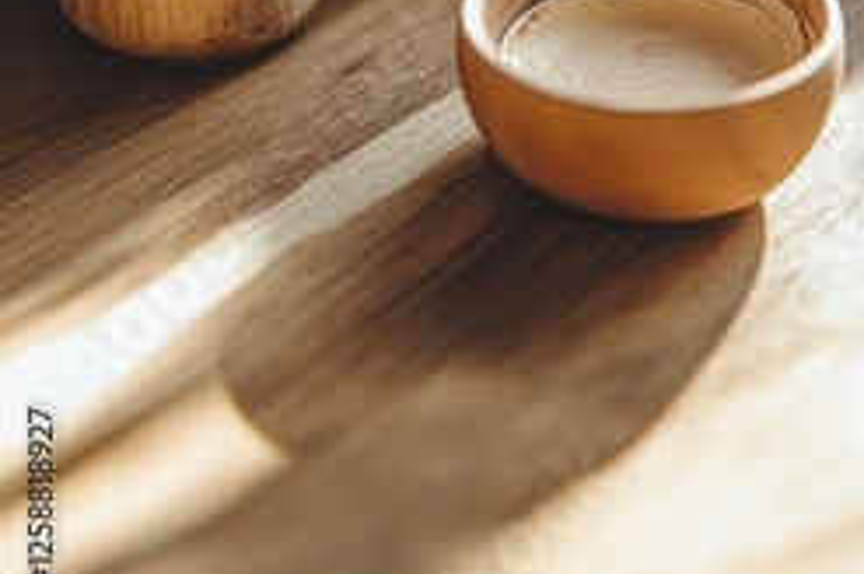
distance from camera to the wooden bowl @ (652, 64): 92.9 cm
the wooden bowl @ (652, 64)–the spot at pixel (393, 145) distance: 8.1 cm
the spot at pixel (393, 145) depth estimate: 94.4 cm
